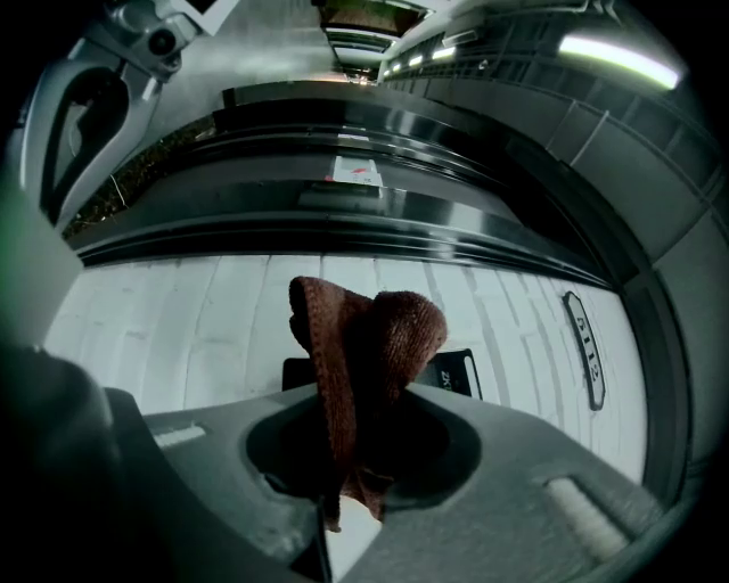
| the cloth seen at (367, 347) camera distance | 3.2 in |
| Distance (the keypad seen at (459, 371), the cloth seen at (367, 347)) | 3.9 in |
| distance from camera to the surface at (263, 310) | 5.9 in |
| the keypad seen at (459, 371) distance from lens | 5.0 in |
